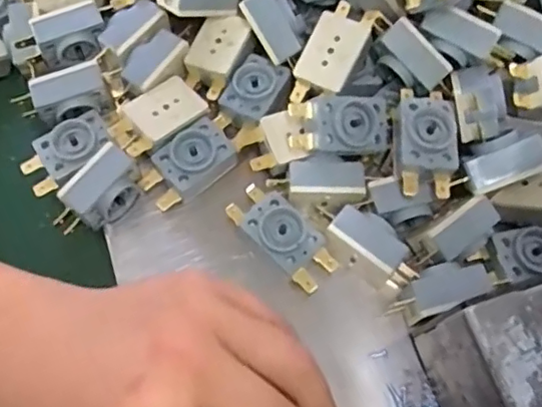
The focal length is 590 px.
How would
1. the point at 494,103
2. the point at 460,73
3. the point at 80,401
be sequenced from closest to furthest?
the point at 80,401
the point at 494,103
the point at 460,73

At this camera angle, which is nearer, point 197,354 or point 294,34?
point 197,354

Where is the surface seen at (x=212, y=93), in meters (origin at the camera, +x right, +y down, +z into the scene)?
(-0.031, -0.059, 0.316)

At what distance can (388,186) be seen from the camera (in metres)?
0.286

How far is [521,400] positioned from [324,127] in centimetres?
14.3

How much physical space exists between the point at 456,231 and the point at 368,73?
9.8 centimetres

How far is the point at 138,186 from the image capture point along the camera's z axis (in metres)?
0.301

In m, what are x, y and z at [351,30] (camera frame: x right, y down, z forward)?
(0.041, -0.088, 0.301)

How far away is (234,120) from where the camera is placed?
12.38 inches

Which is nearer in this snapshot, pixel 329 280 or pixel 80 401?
pixel 80 401

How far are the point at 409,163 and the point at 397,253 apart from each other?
4.2cm

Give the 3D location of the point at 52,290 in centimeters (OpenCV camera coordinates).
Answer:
(-9.1, 3.6, 24.6)

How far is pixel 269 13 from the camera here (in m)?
0.306

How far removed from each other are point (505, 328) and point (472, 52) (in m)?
0.152

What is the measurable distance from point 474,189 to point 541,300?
80mm

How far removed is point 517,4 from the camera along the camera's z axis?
0.298 meters

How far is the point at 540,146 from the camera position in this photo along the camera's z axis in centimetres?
27.3

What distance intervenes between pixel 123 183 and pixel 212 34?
9.7 centimetres

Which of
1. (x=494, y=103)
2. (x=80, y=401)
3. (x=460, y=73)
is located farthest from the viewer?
(x=460, y=73)

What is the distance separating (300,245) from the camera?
0.279 m

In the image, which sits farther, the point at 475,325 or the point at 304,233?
the point at 304,233

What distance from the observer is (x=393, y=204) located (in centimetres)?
28.6

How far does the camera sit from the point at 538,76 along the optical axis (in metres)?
0.287
